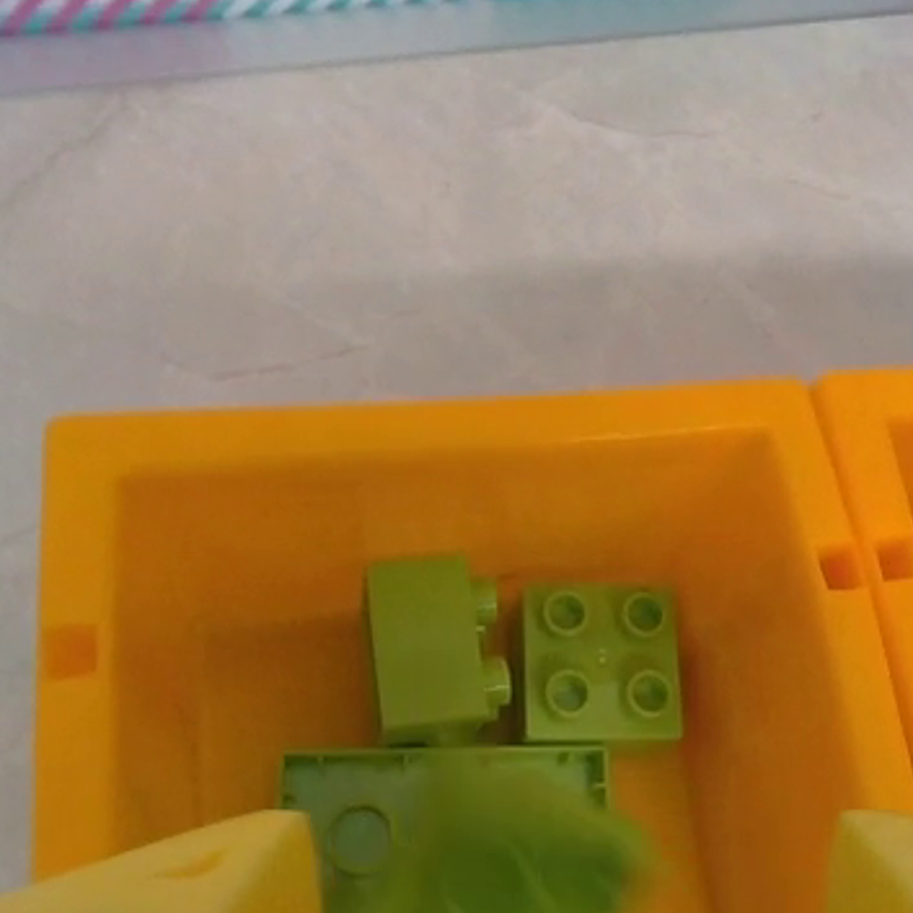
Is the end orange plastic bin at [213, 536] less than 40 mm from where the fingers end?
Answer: no
